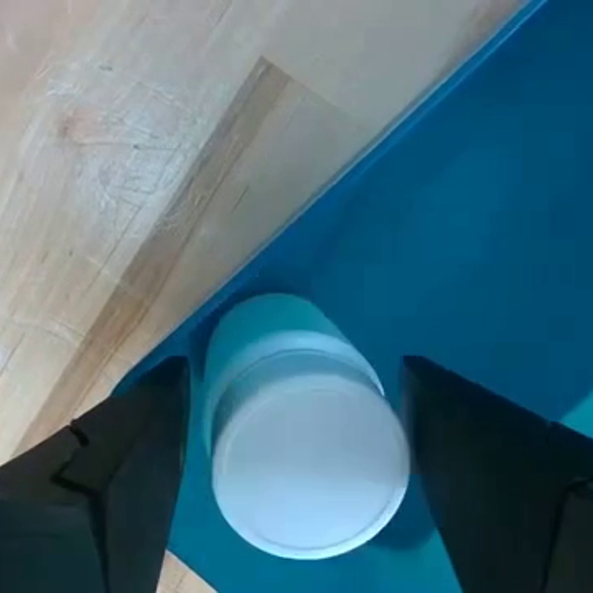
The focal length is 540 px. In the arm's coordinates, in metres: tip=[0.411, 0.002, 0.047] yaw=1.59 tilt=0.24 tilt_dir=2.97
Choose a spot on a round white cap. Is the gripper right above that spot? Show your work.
Round white cap: at (305, 445)
Spot straight below the gripper: (305, 385)
Gap right in the picture: about -0.004 m
Gap up in the picture: about 0.000 m
Picture right, in the arm's axes = (cos(yaw), sin(yaw)) = (cos(1.59), sin(1.59)) = (-0.019, 1.000)
Picture up, in the arm's axes = (-sin(yaw), cos(yaw)) = (-1.000, -0.019)
Move = gap right * picture right + gap up * picture up = -0.004 * (-0.019, 1.000) + 0.000 * (-1.000, -0.019) = (0.000, -0.004) m
Target = tip + move = (0.411, 0.002) + (0.000, -0.004) = (0.411, -0.002) m
Length of the move = sqrt(0.000^2 + (-0.004)^2) = 0.004 m
Lined up (within 0.02 m)? 0.004 < 0.02, so yes
